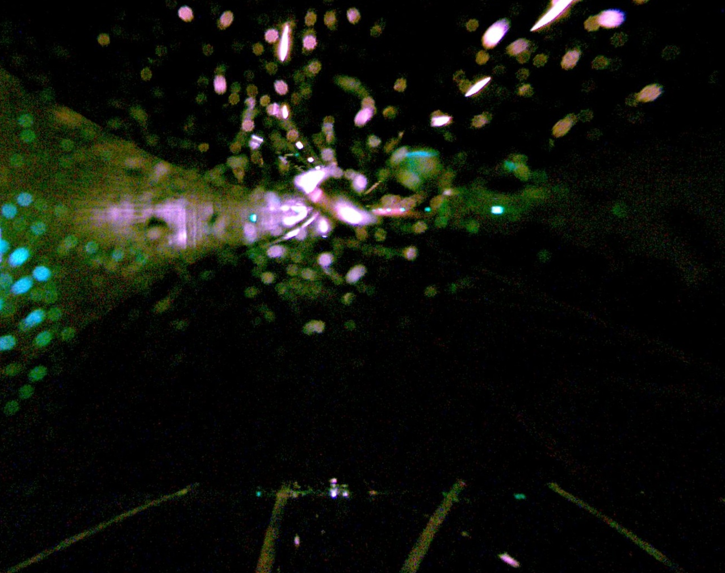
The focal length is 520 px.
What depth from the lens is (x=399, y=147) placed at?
30.6 meters

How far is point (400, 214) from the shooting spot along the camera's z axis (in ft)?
235

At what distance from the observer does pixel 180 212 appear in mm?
14222

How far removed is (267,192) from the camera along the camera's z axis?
32.4 m

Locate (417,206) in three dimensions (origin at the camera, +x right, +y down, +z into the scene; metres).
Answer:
(6.40, -9.61, 62.99)

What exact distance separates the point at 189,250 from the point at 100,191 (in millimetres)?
8228

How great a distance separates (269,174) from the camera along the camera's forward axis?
110ft

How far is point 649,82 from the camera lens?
14141 millimetres

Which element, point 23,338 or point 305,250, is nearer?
point 23,338

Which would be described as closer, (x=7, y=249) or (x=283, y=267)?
(x=7, y=249)

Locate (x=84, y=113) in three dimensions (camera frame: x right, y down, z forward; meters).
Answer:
(-3.93, -2.43, 6.64)

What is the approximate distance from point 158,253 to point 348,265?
17.6 feet

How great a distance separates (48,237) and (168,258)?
24.4 feet

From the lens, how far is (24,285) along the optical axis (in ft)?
16.4

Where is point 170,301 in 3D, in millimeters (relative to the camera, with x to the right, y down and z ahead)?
(-3793, 312, 9889)

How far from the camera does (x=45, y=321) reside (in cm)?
556

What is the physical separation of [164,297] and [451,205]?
33.7m

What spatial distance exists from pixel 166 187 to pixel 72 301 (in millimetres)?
6799

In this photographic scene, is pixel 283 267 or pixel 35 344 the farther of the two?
pixel 283 267

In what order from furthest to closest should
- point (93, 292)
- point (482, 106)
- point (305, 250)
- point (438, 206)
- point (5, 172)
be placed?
1. point (438, 206)
2. point (305, 250)
3. point (482, 106)
4. point (93, 292)
5. point (5, 172)

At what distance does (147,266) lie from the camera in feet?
35.1

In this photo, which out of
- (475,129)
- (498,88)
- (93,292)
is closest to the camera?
(93,292)

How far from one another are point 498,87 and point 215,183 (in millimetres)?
10743
